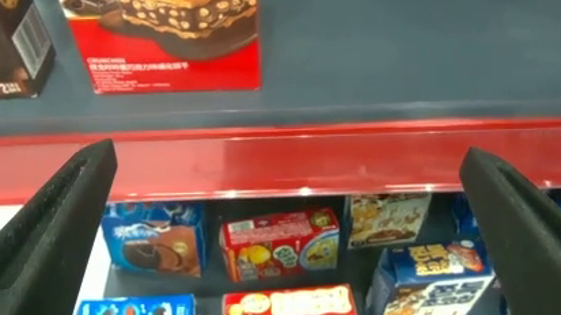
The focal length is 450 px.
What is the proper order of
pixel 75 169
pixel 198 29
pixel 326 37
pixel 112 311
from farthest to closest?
pixel 112 311 > pixel 326 37 > pixel 198 29 > pixel 75 169

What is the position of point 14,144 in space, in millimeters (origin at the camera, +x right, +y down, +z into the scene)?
(-138, -7, 220)

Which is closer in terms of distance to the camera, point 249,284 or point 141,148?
point 141,148

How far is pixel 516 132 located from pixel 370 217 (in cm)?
33.5

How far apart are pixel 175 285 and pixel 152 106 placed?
403 mm

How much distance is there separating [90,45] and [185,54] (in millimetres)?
47

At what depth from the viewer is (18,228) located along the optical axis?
0.085m

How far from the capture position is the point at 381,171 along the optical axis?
24.6 centimetres

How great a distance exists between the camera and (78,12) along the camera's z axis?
0.205 m

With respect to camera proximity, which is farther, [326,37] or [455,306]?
[455,306]

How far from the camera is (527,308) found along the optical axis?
0.317 feet

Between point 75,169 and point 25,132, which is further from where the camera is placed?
point 25,132

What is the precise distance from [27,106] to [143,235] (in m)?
0.338

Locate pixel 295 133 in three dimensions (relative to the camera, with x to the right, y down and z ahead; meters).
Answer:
(0.007, -0.012, 0.235)

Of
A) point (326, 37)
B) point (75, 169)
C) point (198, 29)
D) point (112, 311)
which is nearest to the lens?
point (75, 169)

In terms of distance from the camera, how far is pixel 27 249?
84mm

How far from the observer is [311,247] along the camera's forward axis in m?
0.559

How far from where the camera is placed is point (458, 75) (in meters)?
0.267

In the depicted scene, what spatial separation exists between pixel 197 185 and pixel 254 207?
33.7cm

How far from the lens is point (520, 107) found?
0.253 meters

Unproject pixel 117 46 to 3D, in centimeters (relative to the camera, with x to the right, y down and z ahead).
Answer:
(-8.1, -5.5, 21.8)

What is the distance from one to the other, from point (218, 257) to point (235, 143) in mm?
405

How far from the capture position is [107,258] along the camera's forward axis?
0.589 metres
